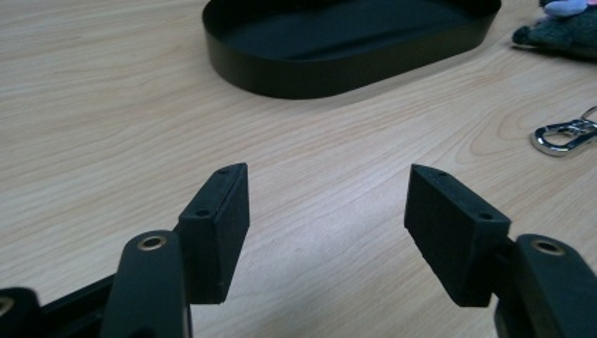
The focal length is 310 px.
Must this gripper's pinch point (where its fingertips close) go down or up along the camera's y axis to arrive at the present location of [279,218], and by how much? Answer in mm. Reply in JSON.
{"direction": "down", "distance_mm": 18}

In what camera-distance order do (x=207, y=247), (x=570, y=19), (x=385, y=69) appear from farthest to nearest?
(x=570, y=19), (x=385, y=69), (x=207, y=247)

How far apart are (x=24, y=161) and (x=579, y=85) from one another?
1.334 ft

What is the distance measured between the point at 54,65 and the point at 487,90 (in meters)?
0.351

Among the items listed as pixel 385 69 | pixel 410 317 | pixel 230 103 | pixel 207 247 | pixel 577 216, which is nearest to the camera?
pixel 207 247

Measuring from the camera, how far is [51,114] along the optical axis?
207 millimetres

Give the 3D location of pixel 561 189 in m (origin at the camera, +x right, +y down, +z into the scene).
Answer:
(0.153, 0.012, 0.177)

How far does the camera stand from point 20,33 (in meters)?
0.282

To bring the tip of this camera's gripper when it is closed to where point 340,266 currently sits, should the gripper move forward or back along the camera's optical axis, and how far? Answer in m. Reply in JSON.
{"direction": "forward", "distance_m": 0.028}

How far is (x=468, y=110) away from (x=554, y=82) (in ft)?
0.320

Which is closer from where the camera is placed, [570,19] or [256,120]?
[256,120]

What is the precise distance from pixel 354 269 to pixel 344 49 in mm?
203

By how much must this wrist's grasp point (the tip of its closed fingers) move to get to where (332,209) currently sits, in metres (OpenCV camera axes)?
(0.009, 0.014, 0.050)

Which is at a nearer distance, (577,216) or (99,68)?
(577,216)

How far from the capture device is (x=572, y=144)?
7.63 inches

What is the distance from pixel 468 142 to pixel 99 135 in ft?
0.786

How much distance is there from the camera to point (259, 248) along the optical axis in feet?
0.483

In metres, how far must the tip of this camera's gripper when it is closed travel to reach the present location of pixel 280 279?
0.052

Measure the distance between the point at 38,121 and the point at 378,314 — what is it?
238 millimetres

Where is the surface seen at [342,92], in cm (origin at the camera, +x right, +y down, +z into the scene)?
(3.4, -5.9, 23.3)

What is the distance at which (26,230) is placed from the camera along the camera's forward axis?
0.149m

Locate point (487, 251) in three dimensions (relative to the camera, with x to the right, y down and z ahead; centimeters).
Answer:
(4.3, 1.9, 7.0)

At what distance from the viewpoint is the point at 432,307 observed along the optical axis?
0.430ft

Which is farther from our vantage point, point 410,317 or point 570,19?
point 570,19

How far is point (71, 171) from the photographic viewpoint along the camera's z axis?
175 millimetres

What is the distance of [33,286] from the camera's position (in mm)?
131

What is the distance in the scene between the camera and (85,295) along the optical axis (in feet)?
0.200
